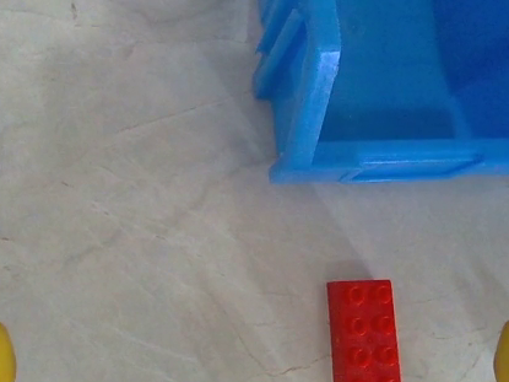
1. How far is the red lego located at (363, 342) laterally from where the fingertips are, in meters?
0.061 m to the right
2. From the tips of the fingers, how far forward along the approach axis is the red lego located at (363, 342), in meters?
Around 0.122 m
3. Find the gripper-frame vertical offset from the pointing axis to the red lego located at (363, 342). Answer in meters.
0.125 m down
